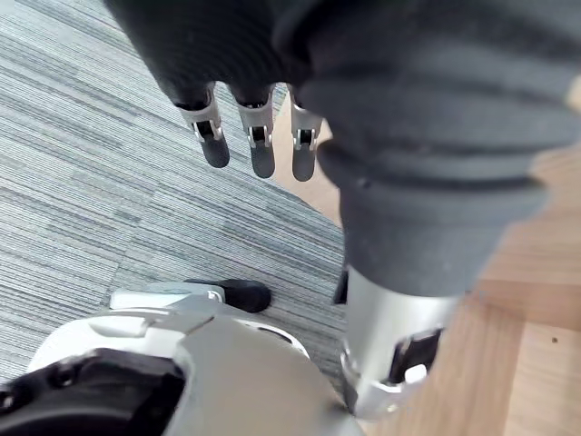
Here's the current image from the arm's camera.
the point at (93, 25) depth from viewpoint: 573 mm
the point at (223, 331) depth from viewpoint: 102 mm
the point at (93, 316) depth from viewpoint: 113 mm
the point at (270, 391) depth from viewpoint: 82 mm
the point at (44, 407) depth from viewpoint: 60 mm
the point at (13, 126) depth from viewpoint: 513 mm
